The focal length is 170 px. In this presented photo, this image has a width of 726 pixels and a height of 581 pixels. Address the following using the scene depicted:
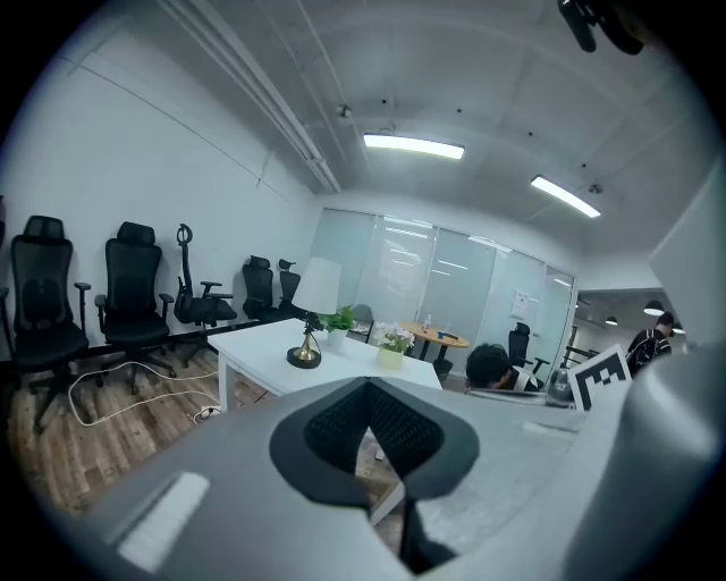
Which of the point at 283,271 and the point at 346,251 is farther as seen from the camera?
the point at 346,251

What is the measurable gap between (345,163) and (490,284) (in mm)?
3373

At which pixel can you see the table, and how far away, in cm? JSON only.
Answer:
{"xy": [267, 347], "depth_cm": 58.8}

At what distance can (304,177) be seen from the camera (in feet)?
8.455

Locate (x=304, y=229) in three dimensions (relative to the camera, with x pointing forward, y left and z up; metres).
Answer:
(3.024, 1.131, 1.160)

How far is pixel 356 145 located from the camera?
238.0 centimetres

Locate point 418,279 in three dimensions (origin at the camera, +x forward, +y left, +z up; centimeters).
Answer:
(261.1, -83.5, 18.2)

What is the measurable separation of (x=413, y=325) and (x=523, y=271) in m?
2.131

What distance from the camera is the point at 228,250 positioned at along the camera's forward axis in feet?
5.512

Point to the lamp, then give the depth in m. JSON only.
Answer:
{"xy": [311, 322], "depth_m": 0.574}

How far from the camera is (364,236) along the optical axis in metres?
2.800

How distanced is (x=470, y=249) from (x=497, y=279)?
0.667 meters

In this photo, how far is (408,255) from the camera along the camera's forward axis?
264.4 cm

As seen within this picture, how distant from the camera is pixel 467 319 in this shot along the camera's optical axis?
2.443 m

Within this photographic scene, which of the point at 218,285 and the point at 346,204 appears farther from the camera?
the point at 346,204

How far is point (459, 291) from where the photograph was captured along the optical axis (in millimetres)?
2475

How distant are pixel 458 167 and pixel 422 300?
91.71 inches

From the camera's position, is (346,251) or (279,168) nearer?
(279,168)

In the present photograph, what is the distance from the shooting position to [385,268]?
8.924 ft
